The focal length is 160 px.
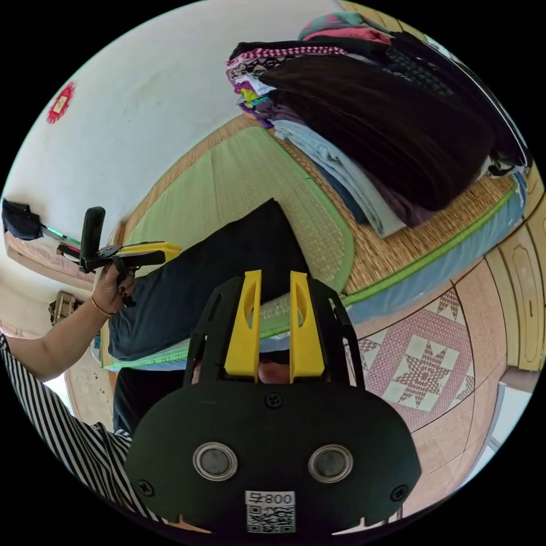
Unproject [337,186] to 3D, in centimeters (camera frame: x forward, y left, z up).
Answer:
(22.8, -10.6, 15.4)

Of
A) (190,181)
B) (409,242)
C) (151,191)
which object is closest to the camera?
(409,242)

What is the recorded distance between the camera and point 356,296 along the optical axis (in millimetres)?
198

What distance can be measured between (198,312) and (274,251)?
0.686 feet

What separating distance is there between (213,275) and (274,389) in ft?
1.00

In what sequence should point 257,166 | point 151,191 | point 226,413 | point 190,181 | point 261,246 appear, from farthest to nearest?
point 151,191 → point 190,181 → point 257,166 → point 261,246 → point 226,413

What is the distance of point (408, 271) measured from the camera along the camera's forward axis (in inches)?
6.78

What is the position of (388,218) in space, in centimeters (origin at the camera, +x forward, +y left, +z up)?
(16.7, -14.9, 8.0)

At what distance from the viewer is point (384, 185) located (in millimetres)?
154

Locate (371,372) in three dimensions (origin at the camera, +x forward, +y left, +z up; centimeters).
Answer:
(63.9, -49.6, -47.4)

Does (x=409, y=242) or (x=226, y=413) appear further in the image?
(x=409, y=242)

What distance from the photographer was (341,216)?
0.24 meters

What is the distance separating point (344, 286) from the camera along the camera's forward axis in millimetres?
208

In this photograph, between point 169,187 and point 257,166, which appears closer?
point 257,166

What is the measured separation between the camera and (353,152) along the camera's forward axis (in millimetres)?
157

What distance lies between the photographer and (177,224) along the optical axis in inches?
18.88

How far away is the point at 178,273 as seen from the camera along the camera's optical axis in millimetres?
383

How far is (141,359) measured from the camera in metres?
0.39

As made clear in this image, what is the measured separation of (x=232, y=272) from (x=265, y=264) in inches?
2.78

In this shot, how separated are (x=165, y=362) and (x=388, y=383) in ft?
3.20

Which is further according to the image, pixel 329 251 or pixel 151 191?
pixel 151 191

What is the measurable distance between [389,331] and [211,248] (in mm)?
857

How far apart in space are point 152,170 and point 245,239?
97.9cm
